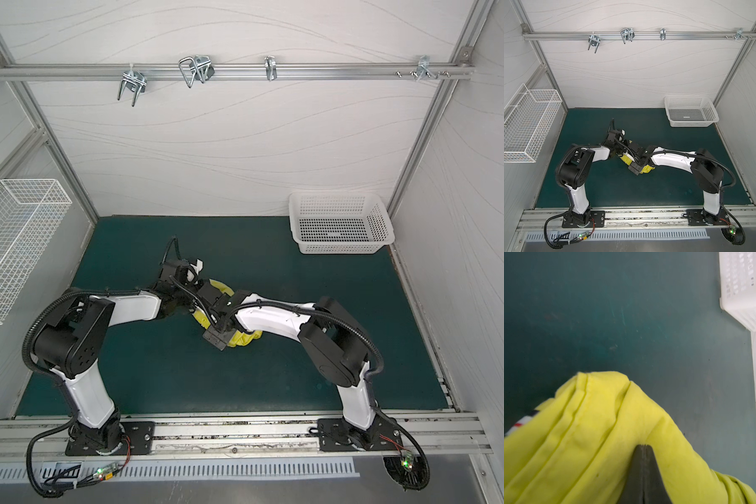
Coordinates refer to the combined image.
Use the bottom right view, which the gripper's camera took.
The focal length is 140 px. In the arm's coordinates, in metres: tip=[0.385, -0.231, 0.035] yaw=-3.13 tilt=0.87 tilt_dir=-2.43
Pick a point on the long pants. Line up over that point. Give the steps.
Long pants: at (585, 438)
Spot straight below the gripper: (619, 441)
Offset right in the picture ~ -0.036 m
Offset up in the picture ~ 0.016 m
Picture right, in the arm's axes = (cos(yaw), sin(yaw)) = (cos(-3.13), sin(-3.13)) = (-1.000, -0.012)
Picture up, in the arm's axes = (-sin(yaw), cos(yaw)) = (0.012, -1.000)
Move = offset right * picture right + offset up * picture up = -0.036 * (-1.000, -0.012) + 0.016 * (0.012, -1.000) = (0.036, -0.016) m
Target = tip + move = (0.385, -0.231) + (0.036, -0.016) = (0.421, -0.247) m
Distance to move = sqrt(0.036**2 + (-0.016)**2) = 0.039 m
Lined up to begin with (within 0.02 m)? 0.039 >= 0.02, so no
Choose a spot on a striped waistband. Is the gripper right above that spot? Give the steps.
Striped waistband: at (522, 422)
Spot straight below the gripper: (619, 441)
Offset right in the picture ~ -0.062 m
Offset up in the picture ~ 0.027 m
Picture right, in the arm's axes = (cos(yaw), sin(yaw)) = (cos(-3.13), sin(-3.13)) = (-1.000, -0.012)
Picture up, in the arm's axes = (-sin(yaw), cos(yaw)) = (0.012, -1.000)
Move = offset right * picture right + offset up * picture up = -0.062 * (-1.000, -0.012) + 0.027 * (0.012, -1.000) = (0.062, -0.026) m
Target = tip + move = (0.385, -0.231) + (0.062, -0.026) = (0.447, -0.257) m
Distance to move = sqrt(0.062**2 + (-0.026)**2) = 0.067 m
Lined up (within 0.02 m)? 0.067 >= 0.02, so no
